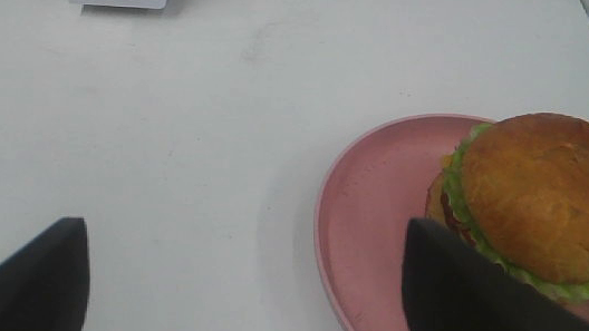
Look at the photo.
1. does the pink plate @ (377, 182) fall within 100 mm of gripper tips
No
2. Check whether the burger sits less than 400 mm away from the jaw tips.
Yes
